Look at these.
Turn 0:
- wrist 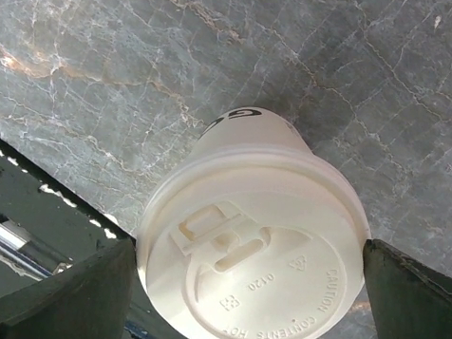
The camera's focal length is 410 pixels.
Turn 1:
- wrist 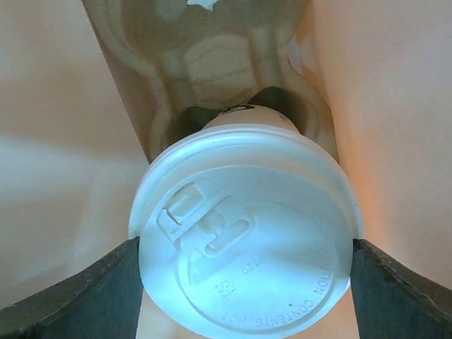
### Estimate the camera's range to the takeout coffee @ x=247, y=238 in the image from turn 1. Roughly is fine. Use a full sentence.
Looking through the camera, the takeout coffee @ x=247, y=238 in the image from turn 1 is about 13 cm away.

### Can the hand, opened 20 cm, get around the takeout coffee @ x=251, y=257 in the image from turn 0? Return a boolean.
true

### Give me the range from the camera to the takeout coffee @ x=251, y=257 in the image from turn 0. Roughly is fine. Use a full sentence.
The takeout coffee @ x=251, y=257 in the image from turn 0 appears at a camera distance of 14 cm.

